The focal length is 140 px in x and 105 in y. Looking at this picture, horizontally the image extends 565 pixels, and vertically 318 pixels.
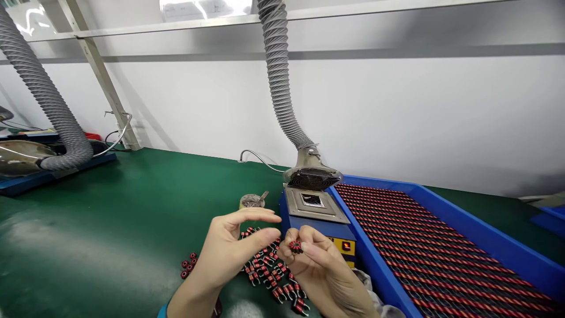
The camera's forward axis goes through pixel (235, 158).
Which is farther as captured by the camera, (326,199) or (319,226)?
(326,199)

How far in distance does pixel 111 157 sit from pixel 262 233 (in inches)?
39.29

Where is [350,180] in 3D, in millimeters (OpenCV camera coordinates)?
(517, 130, 623)

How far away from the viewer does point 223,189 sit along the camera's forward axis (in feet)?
2.782

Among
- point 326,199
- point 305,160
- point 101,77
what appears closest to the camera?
point 326,199

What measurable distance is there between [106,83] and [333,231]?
1.187 meters

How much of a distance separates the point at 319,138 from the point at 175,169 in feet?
2.974

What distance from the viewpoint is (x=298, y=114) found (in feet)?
2.123

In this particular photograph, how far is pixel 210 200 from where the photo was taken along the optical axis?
84.6 centimetres

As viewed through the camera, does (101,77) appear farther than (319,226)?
Yes

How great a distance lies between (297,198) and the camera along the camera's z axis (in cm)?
41.2

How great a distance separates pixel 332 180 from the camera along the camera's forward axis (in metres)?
0.424

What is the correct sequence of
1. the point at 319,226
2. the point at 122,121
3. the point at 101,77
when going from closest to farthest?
the point at 319,226
the point at 101,77
the point at 122,121

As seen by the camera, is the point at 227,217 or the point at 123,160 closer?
the point at 227,217

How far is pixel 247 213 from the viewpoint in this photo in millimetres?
170

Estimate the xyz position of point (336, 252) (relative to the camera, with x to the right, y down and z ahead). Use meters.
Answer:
(0.125, 0.156, 0.172)

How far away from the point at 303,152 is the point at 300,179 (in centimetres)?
16.2

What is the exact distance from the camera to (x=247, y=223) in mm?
437

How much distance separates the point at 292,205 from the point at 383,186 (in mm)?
542

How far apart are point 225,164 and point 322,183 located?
0.576 metres

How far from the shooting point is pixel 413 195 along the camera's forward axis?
0.566 meters

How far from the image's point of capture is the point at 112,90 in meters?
0.724

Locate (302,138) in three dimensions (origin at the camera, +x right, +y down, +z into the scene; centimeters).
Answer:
(27.2, -10.8, 56.3)
